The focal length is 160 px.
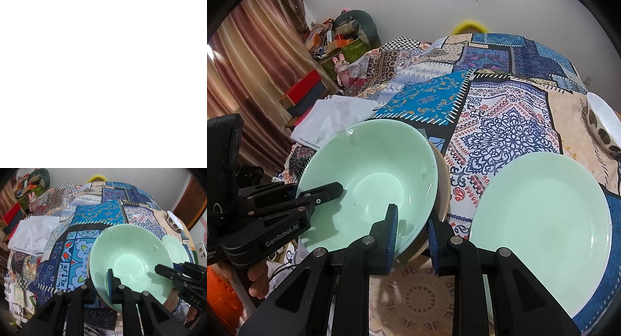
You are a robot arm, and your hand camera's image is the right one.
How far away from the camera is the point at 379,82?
0.727 meters

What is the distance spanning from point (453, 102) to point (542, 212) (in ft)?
0.738

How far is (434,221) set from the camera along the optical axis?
3.71 inches

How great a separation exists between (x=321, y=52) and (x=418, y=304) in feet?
5.965

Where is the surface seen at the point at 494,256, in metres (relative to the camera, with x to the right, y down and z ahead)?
(0.044, 0.043, 0.065)

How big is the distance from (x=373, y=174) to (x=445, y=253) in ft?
0.423

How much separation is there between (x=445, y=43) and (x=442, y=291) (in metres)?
0.858

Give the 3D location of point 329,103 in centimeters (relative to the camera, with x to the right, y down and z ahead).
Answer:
(-38.0, -32.5, 64.0)

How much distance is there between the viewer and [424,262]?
0.464 ft

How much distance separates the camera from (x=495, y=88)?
0.245 metres

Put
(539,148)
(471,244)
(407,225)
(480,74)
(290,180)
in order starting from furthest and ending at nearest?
(290,180) > (480,74) > (539,148) > (407,225) > (471,244)

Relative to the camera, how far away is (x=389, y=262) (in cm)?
6.8

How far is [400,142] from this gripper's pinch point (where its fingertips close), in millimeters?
71

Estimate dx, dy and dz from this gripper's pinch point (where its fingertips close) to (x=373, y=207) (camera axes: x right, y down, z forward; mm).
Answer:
(-38, 0, 32)

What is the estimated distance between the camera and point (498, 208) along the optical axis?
12.8 cm

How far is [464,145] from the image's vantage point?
20.5 cm

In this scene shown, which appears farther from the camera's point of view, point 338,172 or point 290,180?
point 290,180

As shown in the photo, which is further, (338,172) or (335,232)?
(338,172)

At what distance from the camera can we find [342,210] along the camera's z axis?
164mm

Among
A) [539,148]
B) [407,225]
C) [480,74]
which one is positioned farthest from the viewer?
[480,74]

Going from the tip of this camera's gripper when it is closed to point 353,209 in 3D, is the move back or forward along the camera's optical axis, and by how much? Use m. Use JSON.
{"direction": "forward", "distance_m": 0.035}

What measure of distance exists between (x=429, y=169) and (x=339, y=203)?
0.112 metres

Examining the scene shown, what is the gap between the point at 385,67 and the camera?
0.753 meters

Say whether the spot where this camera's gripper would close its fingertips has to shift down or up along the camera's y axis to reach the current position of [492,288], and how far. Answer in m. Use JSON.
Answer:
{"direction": "down", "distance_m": 0.020}

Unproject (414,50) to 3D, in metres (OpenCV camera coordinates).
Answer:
(0.028, -0.657, 0.684)

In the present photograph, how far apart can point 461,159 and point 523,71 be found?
0.462 meters

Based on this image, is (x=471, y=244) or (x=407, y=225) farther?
(x=407, y=225)
